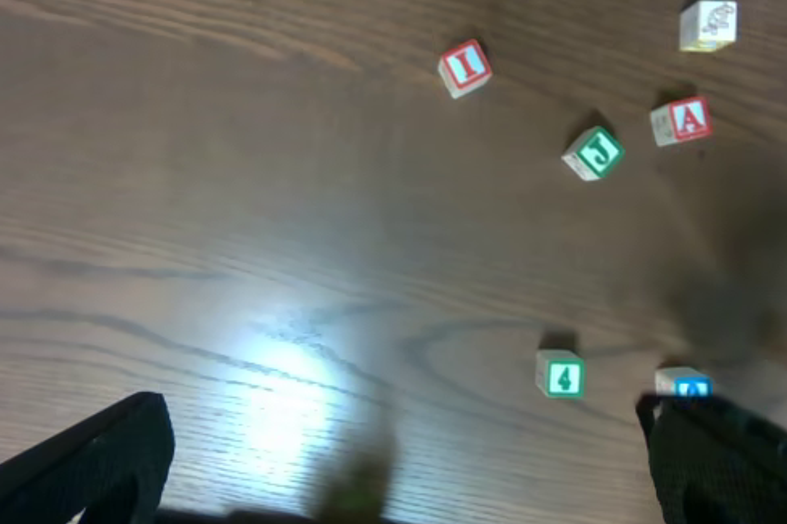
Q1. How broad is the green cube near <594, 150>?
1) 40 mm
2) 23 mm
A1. 1)

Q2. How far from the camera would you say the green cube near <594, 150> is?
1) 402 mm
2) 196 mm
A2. 1)

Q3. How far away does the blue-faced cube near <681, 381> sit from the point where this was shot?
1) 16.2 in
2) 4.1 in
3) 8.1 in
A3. 1)

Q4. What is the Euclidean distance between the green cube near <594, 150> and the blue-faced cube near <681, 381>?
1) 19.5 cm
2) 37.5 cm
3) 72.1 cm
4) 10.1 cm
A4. 1)

